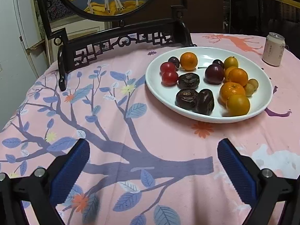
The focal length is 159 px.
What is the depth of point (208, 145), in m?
0.20
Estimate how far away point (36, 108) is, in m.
0.30
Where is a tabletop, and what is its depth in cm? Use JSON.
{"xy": [127, 132], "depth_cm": 23.1}
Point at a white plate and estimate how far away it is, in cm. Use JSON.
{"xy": [207, 117], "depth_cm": 20.0}
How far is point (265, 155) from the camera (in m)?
0.17
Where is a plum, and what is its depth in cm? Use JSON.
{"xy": [214, 73], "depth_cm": 29.3}
